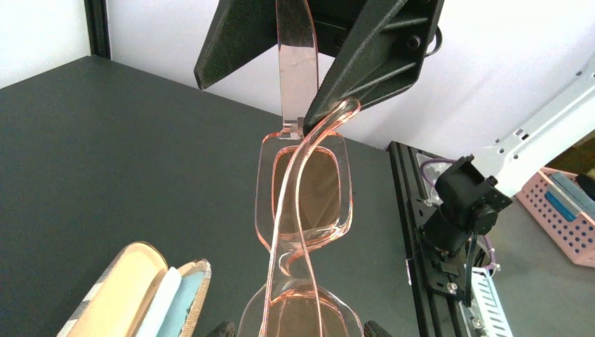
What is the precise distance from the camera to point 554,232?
1.978 ft

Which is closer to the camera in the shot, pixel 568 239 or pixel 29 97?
pixel 29 97

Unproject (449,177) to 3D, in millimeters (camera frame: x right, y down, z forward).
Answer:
(213, 9, 434)

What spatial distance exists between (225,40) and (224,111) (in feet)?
1.613

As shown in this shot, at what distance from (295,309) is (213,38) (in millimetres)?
137

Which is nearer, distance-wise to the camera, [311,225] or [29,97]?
[311,225]

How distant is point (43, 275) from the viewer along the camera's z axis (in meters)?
0.304

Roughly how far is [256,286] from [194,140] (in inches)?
11.54

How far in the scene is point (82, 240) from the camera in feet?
1.122

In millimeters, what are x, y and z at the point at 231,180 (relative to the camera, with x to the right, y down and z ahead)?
(-109, 16, 484)

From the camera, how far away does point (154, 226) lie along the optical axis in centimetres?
38.3

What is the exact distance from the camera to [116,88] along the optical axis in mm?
597

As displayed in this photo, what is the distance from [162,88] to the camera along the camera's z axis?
64.1 cm

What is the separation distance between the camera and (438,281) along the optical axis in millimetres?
429

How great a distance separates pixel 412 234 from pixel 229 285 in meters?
0.308

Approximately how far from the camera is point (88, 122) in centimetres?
49.7

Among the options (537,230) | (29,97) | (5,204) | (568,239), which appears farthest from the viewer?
(537,230)

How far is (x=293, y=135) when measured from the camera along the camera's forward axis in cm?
13.1

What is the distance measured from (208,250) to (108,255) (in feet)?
0.356

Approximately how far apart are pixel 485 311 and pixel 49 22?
881mm

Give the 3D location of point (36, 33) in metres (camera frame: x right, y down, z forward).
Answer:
(-0.478, -0.249, 0.547)

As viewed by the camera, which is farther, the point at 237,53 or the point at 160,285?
the point at 160,285

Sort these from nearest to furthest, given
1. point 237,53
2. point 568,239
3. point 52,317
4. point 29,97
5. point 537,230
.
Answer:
point 237,53 → point 52,317 → point 29,97 → point 568,239 → point 537,230
